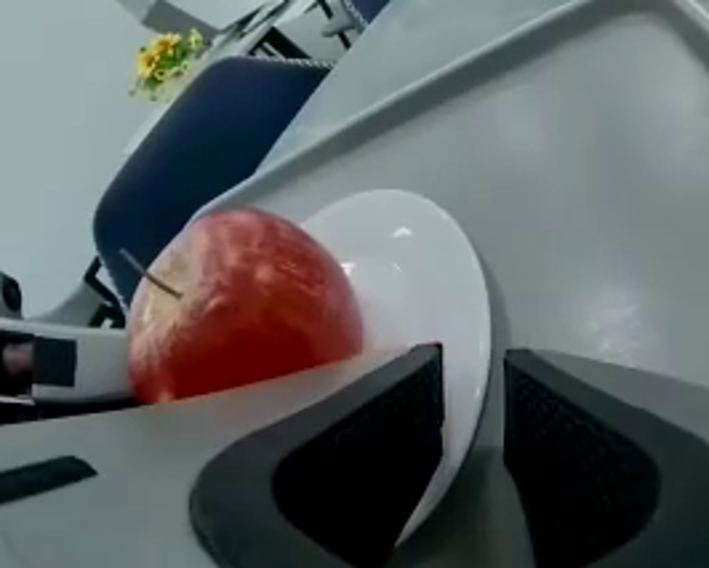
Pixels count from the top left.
Checking: how far is the spot at 113,12 from my camera right now in inches? Answer in a sentence.
In camera coordinates, the spot at 113,12 has a depth of 81.5 inches.
Please compute the straight-line distance between the spot at 113,12 and the spot at 598,124. Measure in inches. Answer in a sentence.
The vector from the spot at 113,12 to the spot at 598,124 has a length of 116.7 inches.
What is the depth value of the spot at 582,260 in inches? Answer in a sentence.
The camera sees the spot at 582,260 at a depth of 4.8 inches.
distance the spot at 643,249 and the spot at 238,36
Measure in inches. Answer in a sentence.
From the spot at 643,249 to the spot at 238,36 it is 49.9 inches.
Along the viewing direction, how far away is the spot at 643,249 in inches? Answer in a sentence.
The camera is separated from the spot at 643,249 by 4.2 inches.
Estimate the camera's range to the spot at 521,308. Measure in inches. Use a full sentence.
The camera's distance to the spot at 521,308 comes out to 5.3 inches.
what is distance between the spot at 521,308 and the spot at 582,260
Measure in inches. Answer in a sentence.
From the spot at 521,308 to the spot at 582,260 it is 1.1 inches.
How far is the spot at 238,36 from where the picture was taken in inches? Answer in a sentence.
Along the camera's viewing axis, the spot at 238,36 is 41.7 inches out.
